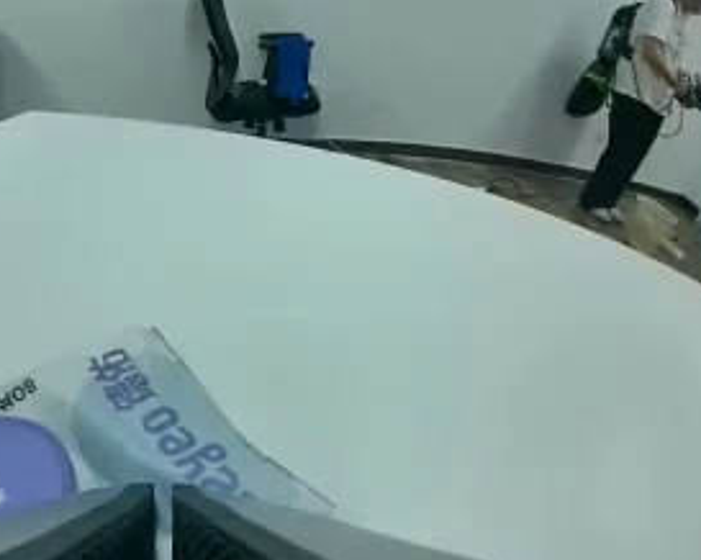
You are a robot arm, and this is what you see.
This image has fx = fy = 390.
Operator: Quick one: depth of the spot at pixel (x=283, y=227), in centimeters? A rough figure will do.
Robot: ~25cm
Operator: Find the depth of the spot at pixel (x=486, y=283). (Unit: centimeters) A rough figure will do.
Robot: ~24cm
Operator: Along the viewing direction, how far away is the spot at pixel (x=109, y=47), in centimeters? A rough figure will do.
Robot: ~171cm
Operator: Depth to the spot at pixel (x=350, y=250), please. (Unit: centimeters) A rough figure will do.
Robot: ~24cm
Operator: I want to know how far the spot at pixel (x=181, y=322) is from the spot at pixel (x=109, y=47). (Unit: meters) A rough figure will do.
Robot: ~2.38m
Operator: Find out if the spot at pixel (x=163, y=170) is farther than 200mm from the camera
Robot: yes
